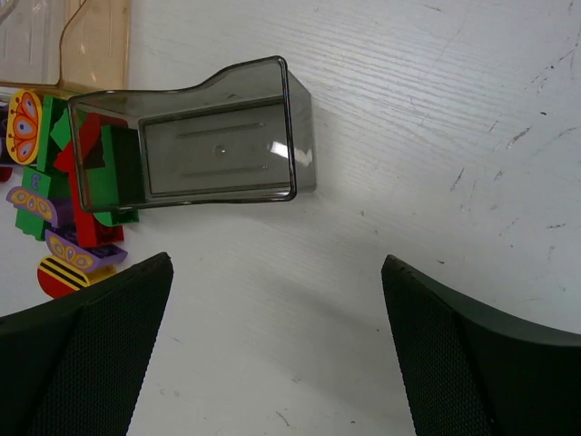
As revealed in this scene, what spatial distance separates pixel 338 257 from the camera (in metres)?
0.263

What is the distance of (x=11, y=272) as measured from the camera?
14.63 inches

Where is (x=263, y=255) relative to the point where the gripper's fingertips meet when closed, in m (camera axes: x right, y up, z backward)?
(-0.015, -0.009, -0.132)

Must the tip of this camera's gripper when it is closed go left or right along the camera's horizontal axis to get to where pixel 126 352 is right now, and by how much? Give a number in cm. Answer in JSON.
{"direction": "left", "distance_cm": 4.5}

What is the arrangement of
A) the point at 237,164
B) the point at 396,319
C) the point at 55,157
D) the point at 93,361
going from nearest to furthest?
the point at 93,361
the point at 396,319
the point at 237,164
the point at 55,157

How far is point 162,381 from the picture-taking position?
32.6 centimetres

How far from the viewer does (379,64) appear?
23.9 centimetres

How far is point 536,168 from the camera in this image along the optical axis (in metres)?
0.219

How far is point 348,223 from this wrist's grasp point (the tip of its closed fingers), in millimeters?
120

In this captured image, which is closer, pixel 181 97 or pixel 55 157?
pixel 181 97

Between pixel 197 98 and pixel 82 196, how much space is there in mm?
109

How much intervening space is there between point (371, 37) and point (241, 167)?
130mm

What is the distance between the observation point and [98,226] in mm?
295

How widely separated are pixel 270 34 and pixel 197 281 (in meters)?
0.203

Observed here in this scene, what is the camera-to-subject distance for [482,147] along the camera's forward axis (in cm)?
22.6

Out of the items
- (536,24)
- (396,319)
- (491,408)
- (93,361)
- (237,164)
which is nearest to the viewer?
(491,408)

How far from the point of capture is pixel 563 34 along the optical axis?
0.207 m

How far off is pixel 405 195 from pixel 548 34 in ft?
0.408

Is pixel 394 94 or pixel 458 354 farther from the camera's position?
pixel 394 94

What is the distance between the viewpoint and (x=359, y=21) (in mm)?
240

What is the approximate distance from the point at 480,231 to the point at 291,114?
0.144m

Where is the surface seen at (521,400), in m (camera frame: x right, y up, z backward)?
(0.040, -0.031, -0.061)

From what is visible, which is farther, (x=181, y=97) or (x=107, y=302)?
(x=181, y=97)

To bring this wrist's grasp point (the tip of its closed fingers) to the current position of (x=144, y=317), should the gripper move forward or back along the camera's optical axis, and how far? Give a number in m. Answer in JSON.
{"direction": "back", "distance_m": 0.025}

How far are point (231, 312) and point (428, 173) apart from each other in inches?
7.35

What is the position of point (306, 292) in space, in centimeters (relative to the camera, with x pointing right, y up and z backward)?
(1.2, -5.3, -27.4)

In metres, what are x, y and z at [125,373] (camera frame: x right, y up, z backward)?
(-0.052, -0.047, -0.110)
